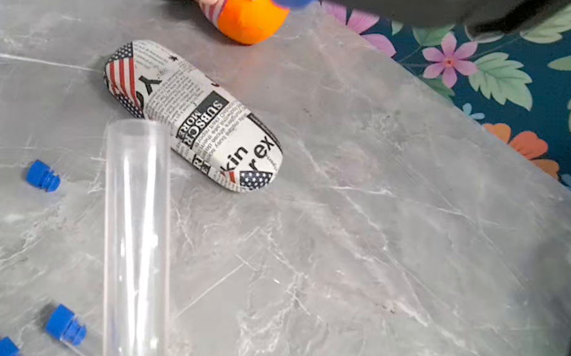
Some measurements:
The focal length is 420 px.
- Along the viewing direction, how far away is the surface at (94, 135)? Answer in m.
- around 0.297 meters
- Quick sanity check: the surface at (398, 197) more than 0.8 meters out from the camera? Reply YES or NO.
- NO
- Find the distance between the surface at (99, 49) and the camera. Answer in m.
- around 0.354 meters
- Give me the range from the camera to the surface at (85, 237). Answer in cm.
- around 24.7 centimeters
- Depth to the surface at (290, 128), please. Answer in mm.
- around 410 millimeters
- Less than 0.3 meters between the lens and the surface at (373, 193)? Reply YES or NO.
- NO
